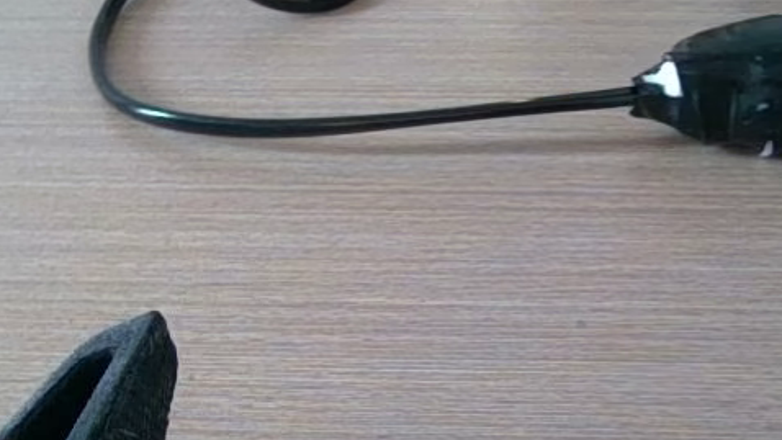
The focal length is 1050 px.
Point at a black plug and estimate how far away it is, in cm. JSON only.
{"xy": [748, 87], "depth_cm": 22.5}
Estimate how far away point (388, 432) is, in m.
0.186
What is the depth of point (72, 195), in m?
0.241
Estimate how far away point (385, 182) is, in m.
0.239
